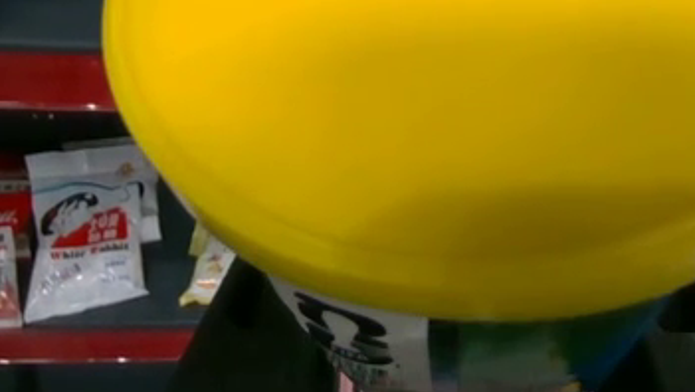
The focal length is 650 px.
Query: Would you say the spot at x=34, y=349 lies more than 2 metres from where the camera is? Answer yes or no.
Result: No.
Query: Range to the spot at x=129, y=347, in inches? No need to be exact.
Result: 30 inches.
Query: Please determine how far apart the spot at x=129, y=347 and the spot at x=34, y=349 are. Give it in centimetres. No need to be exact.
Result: 10 centimetres.
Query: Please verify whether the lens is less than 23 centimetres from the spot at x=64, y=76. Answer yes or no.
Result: No.
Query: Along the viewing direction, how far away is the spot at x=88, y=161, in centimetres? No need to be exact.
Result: 83 centimetres.
